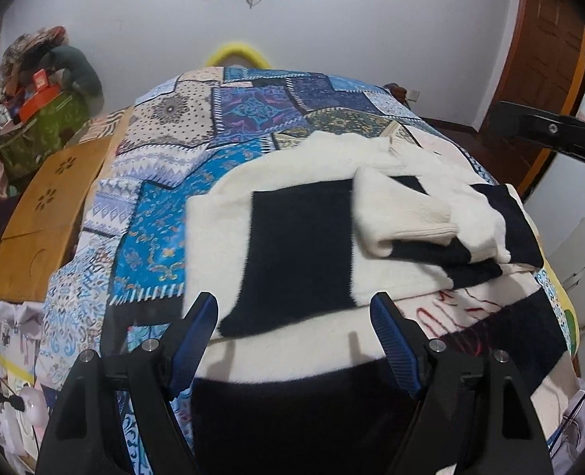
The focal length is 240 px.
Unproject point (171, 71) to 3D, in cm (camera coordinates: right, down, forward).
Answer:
(-69.9, -95.4, 103.2)

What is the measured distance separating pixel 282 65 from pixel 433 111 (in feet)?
4.38

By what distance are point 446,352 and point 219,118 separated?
0.56m

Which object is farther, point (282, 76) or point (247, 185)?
point (282, 76)

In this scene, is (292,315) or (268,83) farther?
(268,83)

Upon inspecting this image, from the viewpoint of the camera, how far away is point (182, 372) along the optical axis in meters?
0.07

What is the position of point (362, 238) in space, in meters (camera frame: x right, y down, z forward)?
(0.060, 0.001, 0.205)

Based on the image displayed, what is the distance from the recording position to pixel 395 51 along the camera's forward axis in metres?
1.17

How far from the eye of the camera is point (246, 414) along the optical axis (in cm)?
12.7

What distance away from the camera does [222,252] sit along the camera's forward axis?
0.22 meters

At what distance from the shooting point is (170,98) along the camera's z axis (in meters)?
0.49

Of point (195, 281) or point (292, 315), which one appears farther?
point (195, 281)

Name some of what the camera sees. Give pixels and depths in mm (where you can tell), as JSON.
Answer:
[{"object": "cluttered green bag", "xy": [44, 124]}, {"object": "wooden lap tray", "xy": [52, 215]}, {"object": "blue patchwork bedspread", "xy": [166, 199], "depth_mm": 377}, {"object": "wooden door", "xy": [539, 68]}]

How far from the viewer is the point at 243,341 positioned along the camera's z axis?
0.17 m

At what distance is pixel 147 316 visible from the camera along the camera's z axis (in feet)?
0.68

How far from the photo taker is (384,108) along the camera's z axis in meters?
0.55

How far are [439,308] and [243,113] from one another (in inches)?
19.98

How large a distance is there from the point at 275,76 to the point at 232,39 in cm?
78.6
